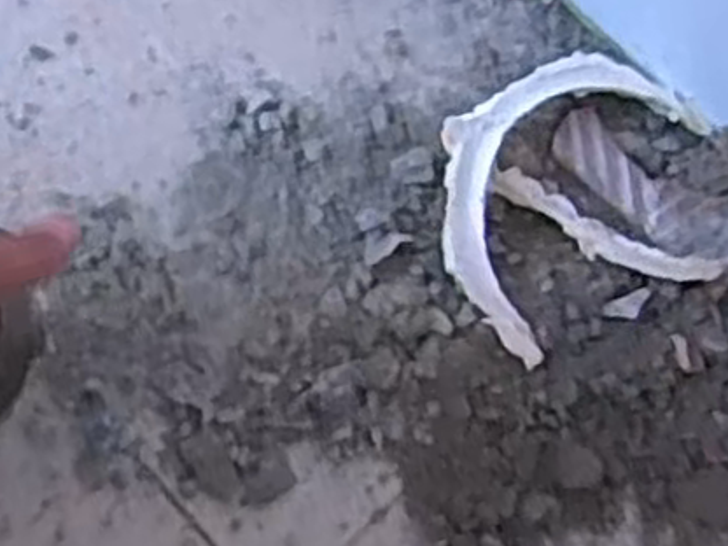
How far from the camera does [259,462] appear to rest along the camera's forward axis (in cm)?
54.4

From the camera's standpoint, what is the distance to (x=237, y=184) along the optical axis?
566 millimetres

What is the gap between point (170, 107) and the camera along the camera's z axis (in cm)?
57.8

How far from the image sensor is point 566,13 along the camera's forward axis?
1.967ft

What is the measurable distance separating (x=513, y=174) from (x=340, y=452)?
14.5cm

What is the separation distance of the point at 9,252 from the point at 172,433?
0.12 m

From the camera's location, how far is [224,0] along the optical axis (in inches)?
23.32

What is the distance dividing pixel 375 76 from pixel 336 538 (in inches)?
8.07

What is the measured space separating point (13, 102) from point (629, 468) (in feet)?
1.02

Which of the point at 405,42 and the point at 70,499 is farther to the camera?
the point at 405,42

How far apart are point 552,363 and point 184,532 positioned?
0.17 meters

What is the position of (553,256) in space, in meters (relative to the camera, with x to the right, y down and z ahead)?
(0.082, -0.007, 0.566)

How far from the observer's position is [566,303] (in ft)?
1.82

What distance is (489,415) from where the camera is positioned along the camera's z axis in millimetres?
548

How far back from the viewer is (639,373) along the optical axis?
21.96 inches

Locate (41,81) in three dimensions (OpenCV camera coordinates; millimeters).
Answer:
(-144, -85, 573)

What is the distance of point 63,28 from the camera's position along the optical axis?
578mm

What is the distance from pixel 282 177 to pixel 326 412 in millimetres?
105

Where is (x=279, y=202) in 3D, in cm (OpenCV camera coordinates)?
(-3.7, -3.1, 56.4)
